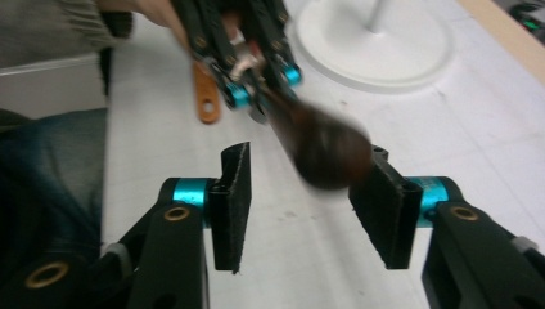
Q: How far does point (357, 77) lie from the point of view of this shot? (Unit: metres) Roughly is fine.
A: ~0.33 m
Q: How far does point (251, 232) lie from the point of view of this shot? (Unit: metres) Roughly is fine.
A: ~0.24 m
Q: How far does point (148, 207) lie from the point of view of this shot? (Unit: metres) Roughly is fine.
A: ~0.25 m
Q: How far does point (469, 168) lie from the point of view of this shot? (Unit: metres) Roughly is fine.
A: ~0.28 m
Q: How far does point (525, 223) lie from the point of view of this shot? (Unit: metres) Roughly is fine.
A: ~0.25 m
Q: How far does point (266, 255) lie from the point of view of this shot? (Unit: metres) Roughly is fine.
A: ~0.23 m
